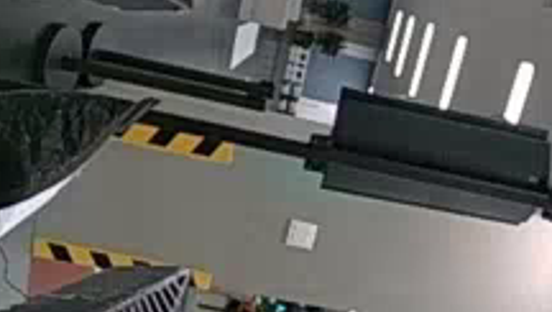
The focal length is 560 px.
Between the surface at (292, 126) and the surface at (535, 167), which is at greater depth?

the surface at (292, 126)

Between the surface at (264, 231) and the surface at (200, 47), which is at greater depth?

the surface at (200, 47)

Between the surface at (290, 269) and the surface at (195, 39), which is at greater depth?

the surface at (195, 39)

